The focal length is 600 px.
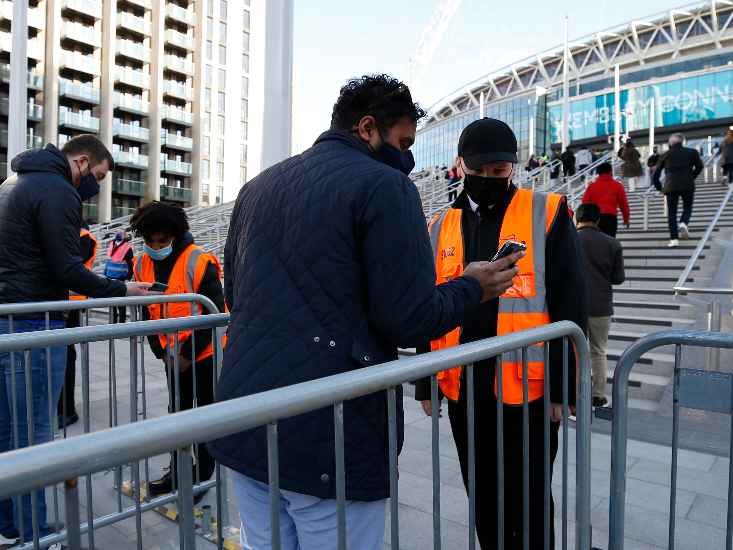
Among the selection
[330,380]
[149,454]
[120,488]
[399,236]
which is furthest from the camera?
[120,488]

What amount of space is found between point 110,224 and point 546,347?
29.0 m

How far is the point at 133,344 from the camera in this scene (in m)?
3.08

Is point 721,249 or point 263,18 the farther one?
point 721,249

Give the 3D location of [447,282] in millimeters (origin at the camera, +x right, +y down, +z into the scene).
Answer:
(239, 25, 1851)

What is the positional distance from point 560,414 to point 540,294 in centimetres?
48

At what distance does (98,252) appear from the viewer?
21.8 metres

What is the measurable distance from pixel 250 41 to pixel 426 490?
69282mm

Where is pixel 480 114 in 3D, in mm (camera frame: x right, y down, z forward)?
(11075, -15862, 60969)

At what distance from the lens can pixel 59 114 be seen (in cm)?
4731

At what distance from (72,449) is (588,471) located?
1.95 meters

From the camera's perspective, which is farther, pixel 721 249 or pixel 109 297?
pixel 721 249

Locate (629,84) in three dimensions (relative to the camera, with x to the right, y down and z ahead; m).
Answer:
(20.47, -14.98, 49.97)

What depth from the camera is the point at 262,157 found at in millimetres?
5193

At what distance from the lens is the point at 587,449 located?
7.60 ft

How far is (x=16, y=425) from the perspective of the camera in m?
2.45

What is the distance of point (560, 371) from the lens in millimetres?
2675

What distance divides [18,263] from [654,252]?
9762mm

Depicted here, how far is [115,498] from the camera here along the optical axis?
3578 mm

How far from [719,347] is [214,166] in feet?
204

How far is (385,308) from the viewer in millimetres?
1613

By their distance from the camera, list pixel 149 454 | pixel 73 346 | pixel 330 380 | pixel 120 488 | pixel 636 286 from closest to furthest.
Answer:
pixel 149 454, pixel 330 380, pixel 120 488, pixel 73 346, pixel 636 286

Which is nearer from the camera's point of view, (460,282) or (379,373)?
(379,373)
